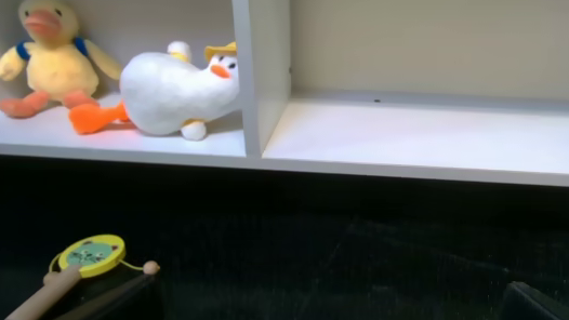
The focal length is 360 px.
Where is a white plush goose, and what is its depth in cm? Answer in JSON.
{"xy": [176, 90], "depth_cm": 31.2}
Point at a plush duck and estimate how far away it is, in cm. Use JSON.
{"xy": [47, 57], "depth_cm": 37.8}
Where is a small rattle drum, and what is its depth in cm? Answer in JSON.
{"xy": [79, 263], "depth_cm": 29.6}
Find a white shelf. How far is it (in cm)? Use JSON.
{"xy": [474, 140], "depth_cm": 35.6}
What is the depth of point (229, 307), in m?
0.28
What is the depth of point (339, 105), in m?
0.43
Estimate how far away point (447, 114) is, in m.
0.42
